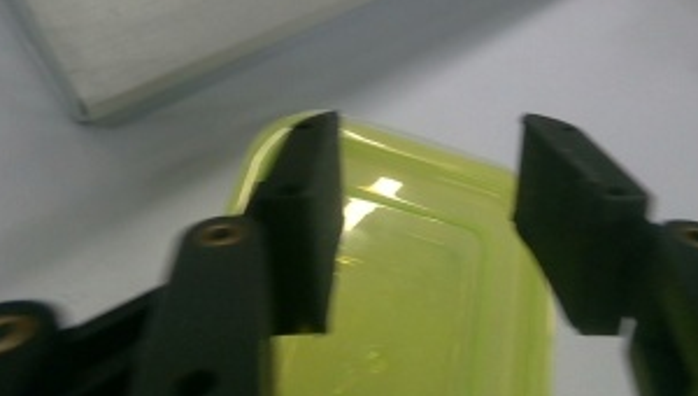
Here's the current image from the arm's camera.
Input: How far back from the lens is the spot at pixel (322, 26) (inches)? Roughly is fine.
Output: About 10 inches from the camera.
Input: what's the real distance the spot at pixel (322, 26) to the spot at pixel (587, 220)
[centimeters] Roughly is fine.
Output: It comes to 21 centimeters.
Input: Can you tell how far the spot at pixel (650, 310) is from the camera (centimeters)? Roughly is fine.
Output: That's 7 centimeters.
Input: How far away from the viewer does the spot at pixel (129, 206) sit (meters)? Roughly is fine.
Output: Estimated at 0.21 meters.
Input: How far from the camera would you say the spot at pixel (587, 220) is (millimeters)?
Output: Roughly 79 millimeters from the viewpoint.
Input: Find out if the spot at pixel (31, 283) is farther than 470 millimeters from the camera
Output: No.
